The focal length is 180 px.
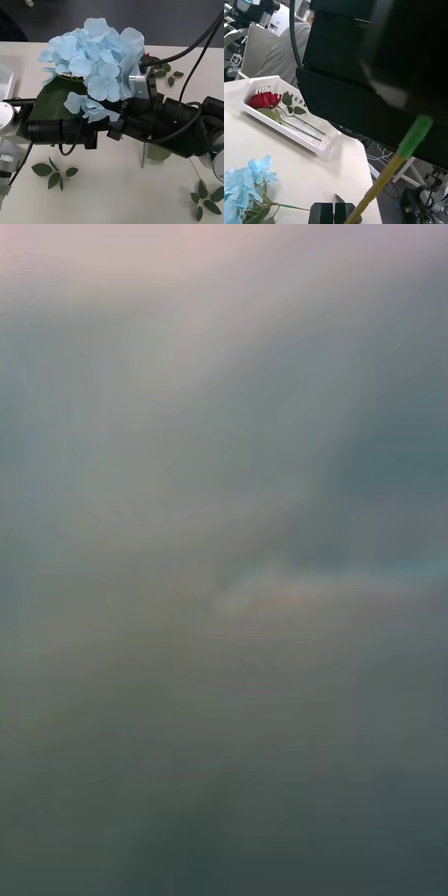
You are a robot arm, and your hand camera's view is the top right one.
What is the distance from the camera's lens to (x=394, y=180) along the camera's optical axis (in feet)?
8.542

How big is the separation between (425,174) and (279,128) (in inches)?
140.17

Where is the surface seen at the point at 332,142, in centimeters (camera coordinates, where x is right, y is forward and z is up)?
(-1.0, 63.1, -10.6)

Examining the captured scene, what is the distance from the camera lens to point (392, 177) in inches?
104.82

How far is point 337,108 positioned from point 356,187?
597mm

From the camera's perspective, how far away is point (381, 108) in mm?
75

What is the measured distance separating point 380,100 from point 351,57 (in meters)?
0.023

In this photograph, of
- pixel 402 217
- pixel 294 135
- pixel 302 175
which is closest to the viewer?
pixel 302 175

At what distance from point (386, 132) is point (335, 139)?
22.23 inches

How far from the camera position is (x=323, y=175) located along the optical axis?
58.0 centimetres

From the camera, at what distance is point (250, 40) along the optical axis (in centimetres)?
119.0

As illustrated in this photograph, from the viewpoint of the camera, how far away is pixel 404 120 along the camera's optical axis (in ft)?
0.235

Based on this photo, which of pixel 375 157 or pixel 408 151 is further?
pixel 375 157

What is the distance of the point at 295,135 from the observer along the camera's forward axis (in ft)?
2.050

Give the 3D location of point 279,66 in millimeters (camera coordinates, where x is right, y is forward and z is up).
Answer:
(-335, 1094, 271)

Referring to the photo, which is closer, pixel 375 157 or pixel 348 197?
pixel 348 197

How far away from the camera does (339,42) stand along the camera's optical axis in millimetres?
82

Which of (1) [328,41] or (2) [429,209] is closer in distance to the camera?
(1) [328,41]

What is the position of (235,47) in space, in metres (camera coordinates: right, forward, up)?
(-1.067, 1.946, 0.690)

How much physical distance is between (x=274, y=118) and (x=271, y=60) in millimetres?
605

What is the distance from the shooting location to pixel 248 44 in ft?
3.895

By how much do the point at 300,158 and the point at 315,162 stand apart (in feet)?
0.196

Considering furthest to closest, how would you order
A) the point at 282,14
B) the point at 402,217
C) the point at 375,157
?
the point at 375,157 → the point at 282,14 → the point at 402,217
